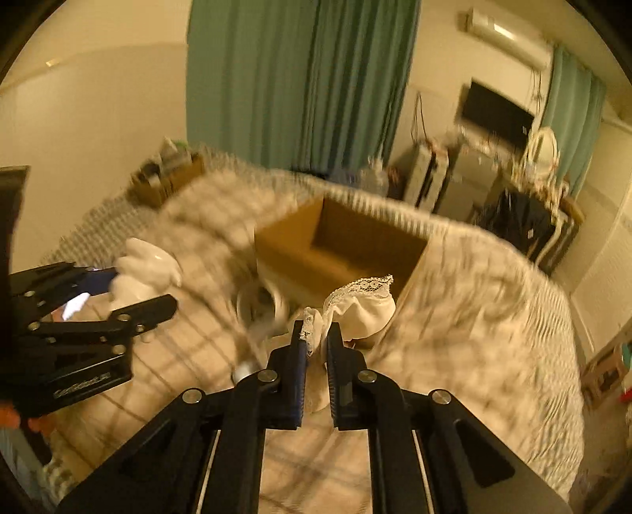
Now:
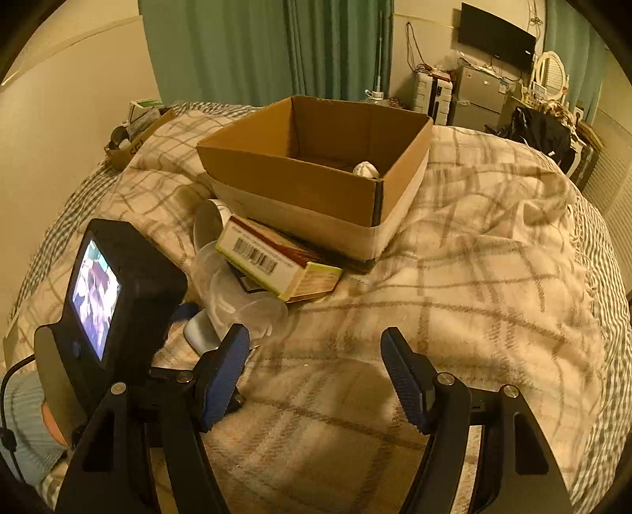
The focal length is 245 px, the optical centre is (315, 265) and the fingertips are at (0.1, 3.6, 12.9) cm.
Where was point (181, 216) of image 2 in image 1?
[225, 283]
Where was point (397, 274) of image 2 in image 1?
[390, 354]
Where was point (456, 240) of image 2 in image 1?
[431, 334]
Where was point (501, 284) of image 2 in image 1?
[456, 367]
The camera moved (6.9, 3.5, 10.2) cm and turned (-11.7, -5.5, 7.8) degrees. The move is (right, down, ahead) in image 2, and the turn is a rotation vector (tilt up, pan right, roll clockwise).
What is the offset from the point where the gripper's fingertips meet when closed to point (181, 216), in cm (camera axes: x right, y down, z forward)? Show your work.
Match in image 1: (225, 283)
Lens distortion: too large to triangulate
Depth ≈ 28.0 cm
Right of the camera ≈ -17.6 cm
Down from the camera ≈ -6.5 cm
Offset = (right, down, depth) − fingertips = (-17.6, -6.5, 28.0) − (0.1, 3.6, 12.9) = (-17.7, -10.1, 15.1) cm
Would the fingertips close on that exact spot? no
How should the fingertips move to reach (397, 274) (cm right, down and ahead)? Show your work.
Match in image 1: (390, 354)
Lens distortion: too large to triangulate
Depth ≈ 21.5 cm
Right of the camera ≈ 7.5 cm
Down from the camera ≈ 0.9 cm
Offset = (right, down, depth) − fingertips = (7.5, 0.9, 21.5) − (0.1, 3.6, 12.9) = (7.4, -2.7, 8.6) cm
Would the fingertips close on that exact spot? no
